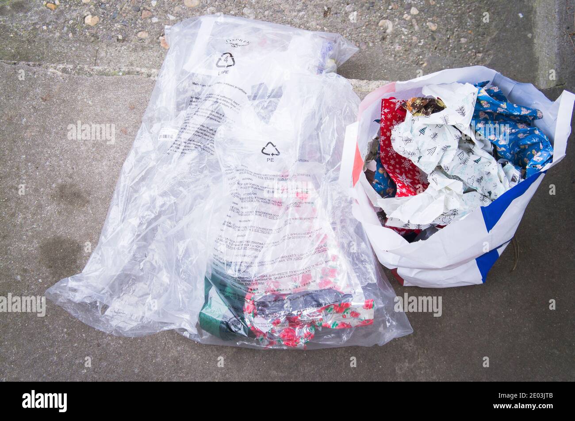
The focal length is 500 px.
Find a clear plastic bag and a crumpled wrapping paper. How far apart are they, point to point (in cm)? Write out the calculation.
Clear plastic bag: at (239, 201), depth ≈ 87.5 cm
Crumpled wrapping paper: at (446, 162), depth ≈ 83.9 cm
Gap in the image plane ≈ 35.9 cm
Depth gap = 87.5 - 83.9 = 3.6 cm
Total distance = √(gap in the image plane² + depth gap²) = √(35.9² + 3.6²) = 36.1 cm
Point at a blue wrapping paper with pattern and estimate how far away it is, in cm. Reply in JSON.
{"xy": [511, 130], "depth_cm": 83.6}
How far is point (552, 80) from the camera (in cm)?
103.3
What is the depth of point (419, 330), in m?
0.921
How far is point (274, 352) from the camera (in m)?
0.904
